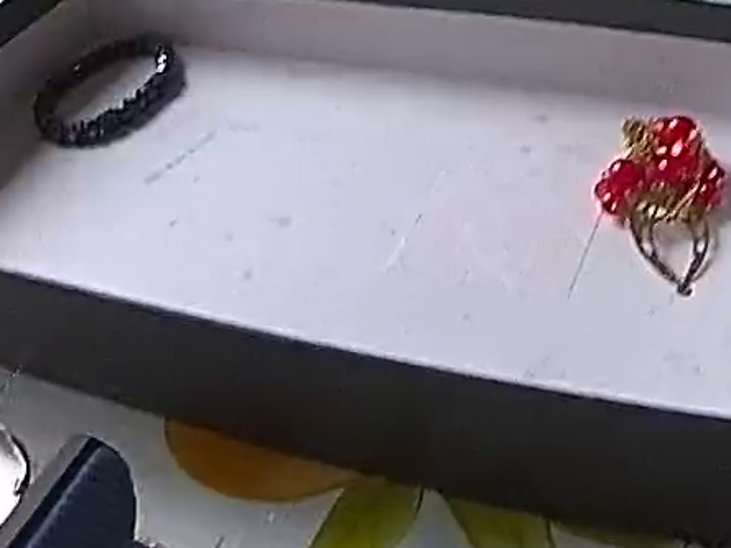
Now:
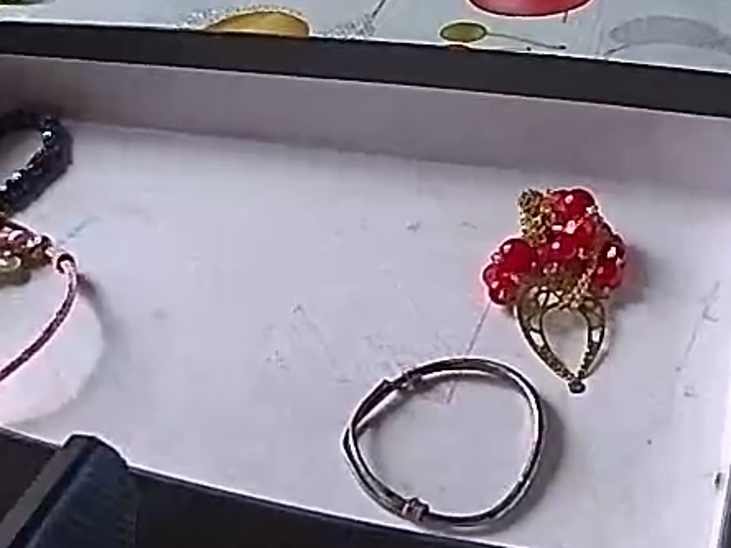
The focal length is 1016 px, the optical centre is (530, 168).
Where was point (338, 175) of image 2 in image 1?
[449, 101]
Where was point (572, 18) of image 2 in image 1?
out of view
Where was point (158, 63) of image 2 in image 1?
out of view
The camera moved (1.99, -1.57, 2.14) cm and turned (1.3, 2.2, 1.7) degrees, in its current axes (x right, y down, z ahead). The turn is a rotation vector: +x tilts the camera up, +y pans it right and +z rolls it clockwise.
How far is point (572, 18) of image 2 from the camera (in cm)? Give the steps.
Match in image 1: out of view, so can't triangulate
Estimated depth ~ 40.8 cm
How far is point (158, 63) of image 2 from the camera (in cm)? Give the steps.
Match in image 1: out of view, so can't triangulate
Estimated depth ~ 32.6 cm
